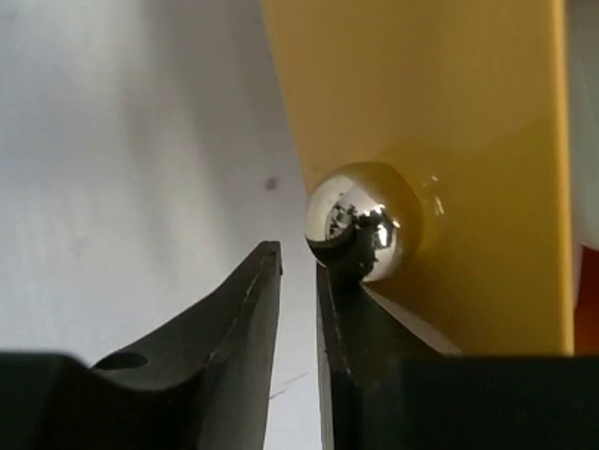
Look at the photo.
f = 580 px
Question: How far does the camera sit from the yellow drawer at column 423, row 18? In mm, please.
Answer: about 95 millimetres

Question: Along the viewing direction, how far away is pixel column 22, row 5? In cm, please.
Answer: about 18.9 centimetres

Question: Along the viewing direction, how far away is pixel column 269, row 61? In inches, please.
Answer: about 9.4 inches

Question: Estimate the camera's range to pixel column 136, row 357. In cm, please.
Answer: about 7.7 centimetres

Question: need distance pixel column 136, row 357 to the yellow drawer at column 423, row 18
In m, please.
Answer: about 0.069 metres

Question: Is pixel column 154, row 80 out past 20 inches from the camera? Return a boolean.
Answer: false

